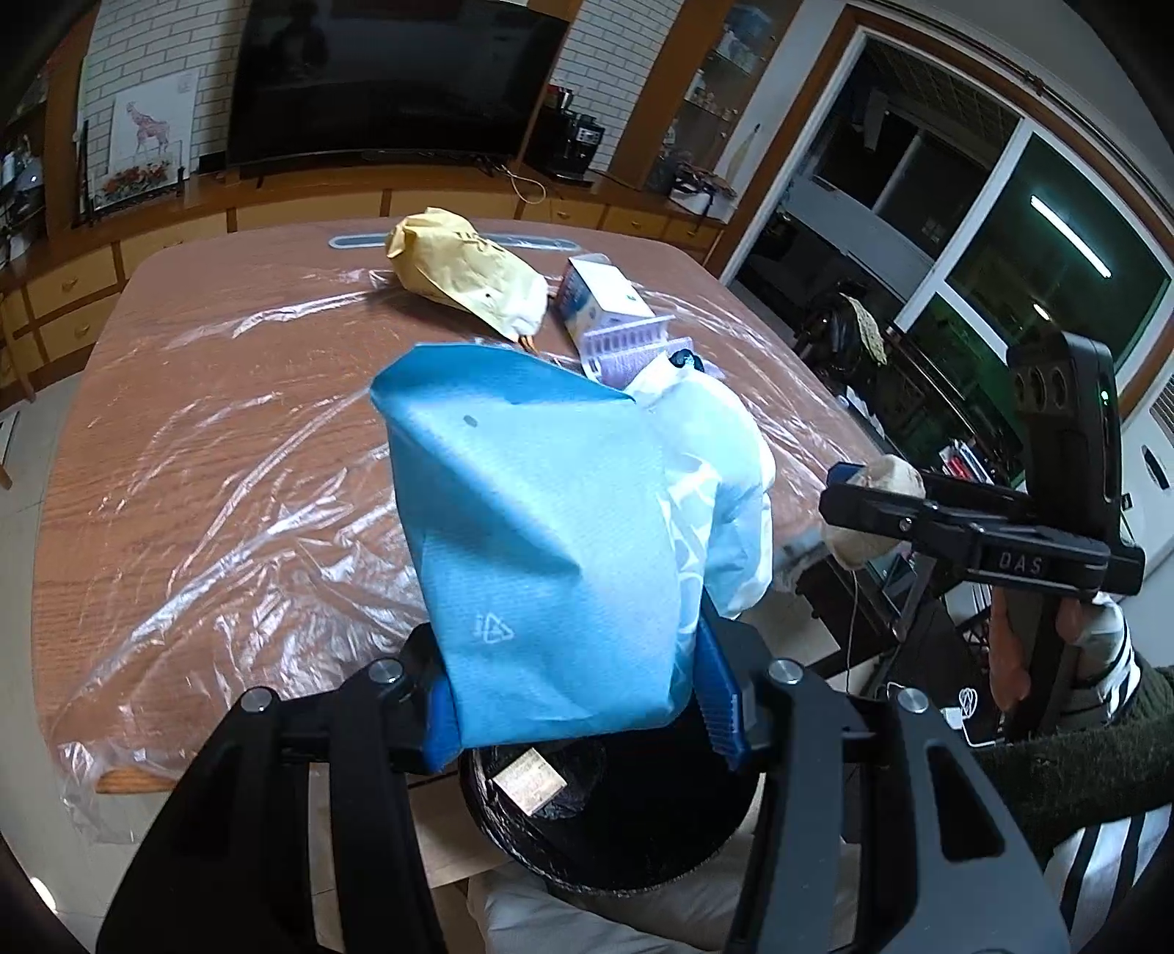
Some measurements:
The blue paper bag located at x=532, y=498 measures 4.5 cm across.
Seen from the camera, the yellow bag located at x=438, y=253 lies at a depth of 25.4 cm.
